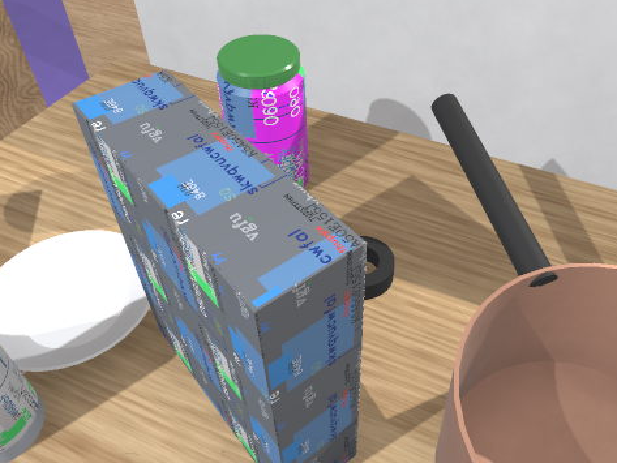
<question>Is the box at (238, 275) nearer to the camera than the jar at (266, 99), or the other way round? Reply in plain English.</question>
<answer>Should be the box.</answer>
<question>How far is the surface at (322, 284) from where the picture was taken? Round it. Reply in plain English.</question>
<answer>Looks like 24 centimeters.</answer>
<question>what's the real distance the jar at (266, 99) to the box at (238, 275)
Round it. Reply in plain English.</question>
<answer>roughly 29 centimeters</answer>
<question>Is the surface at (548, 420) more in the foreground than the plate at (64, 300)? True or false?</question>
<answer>true</answer>
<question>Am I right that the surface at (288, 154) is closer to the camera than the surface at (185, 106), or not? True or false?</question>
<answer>false</answer>
